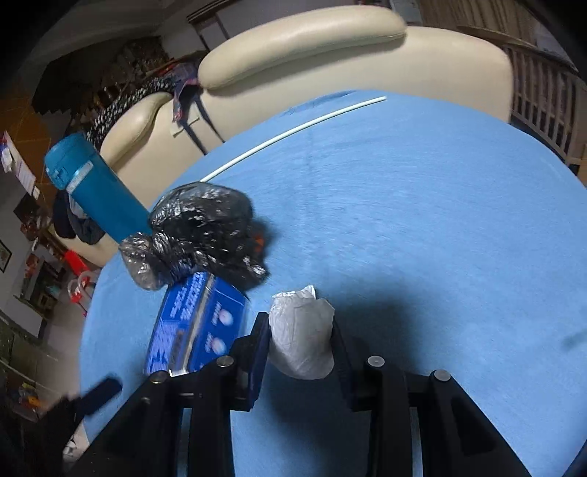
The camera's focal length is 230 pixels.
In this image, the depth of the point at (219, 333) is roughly fifteen centimetres.
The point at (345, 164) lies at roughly twenty-six centimetres from the camera.
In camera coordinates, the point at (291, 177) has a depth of twenty-eight centimetres.
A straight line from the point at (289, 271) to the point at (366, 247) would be seven centimetres long.
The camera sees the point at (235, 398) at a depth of six centimetres.
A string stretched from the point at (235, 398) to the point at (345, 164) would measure twenty-seven centimetres.
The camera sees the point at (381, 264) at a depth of seventeen centimetres.
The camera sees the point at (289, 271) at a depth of nineteen centimetres.
